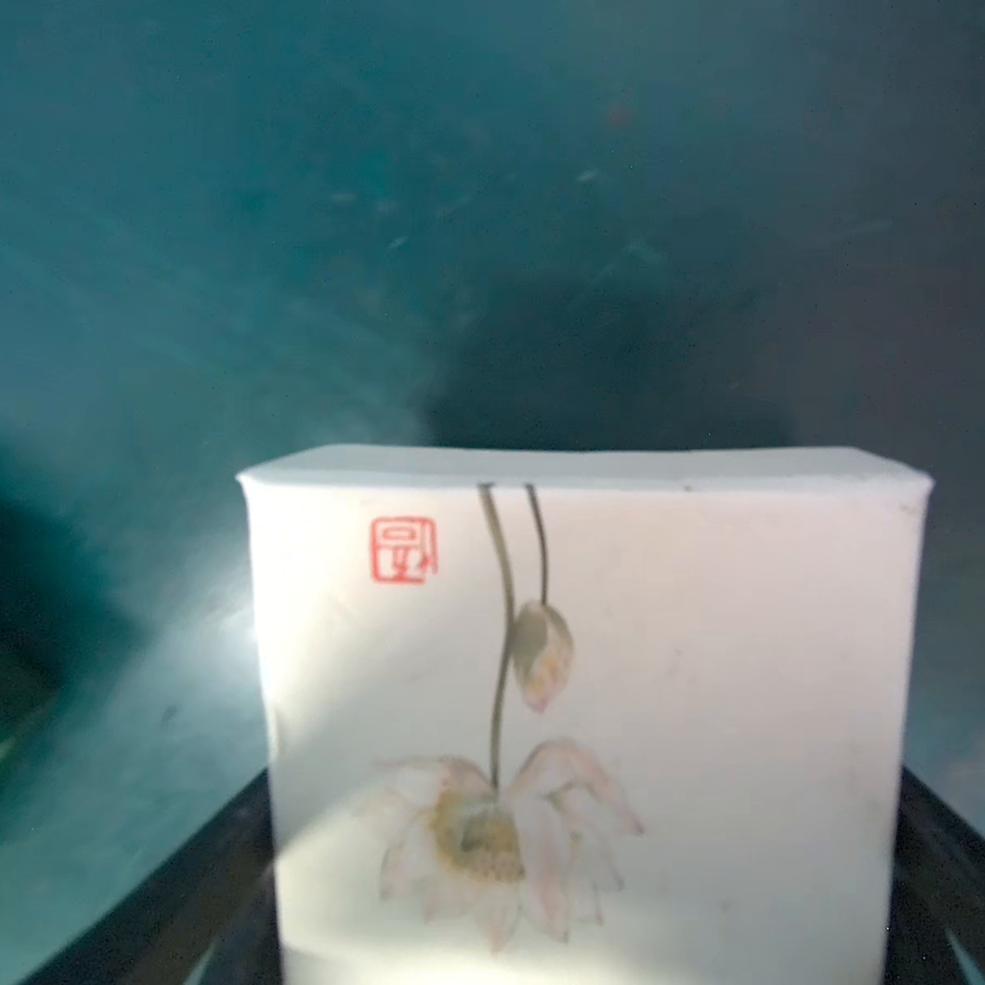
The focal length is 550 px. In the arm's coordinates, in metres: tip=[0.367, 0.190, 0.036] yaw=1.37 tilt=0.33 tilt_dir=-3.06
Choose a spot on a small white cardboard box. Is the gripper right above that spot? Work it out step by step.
Small white cardboard box: at (587, 658)
Going straight down, the gripper lands at: (594, 796)
Error right in the image ≈ -0.001 m
Error up in the image ≈ 0.034 m
Image right, in the arm's axes = (cos(yaw), sin(yaw)) = (cos(1.37), sin(1.37)) = (0.199, 0.980)
Image up, in the arm's axes = (-sin(yaw), cos(yaw)) = (-0.980, 0.199)
Move = error right · image right + error up · image up = -0.001 · (0.199, 0.980) + 0.034 · (-0.980, 0.199) = (-0.034, 0.006) m
New position = tip + move = (0.367, 0.190) + (-0.034, 0.006) = (0.333, 0.196) m
Distance to move = √((-0.034)² + 0.006²) = 0.035 m
Lined up (within 0.02 m)? 0.035 ≥ 0.02, so no
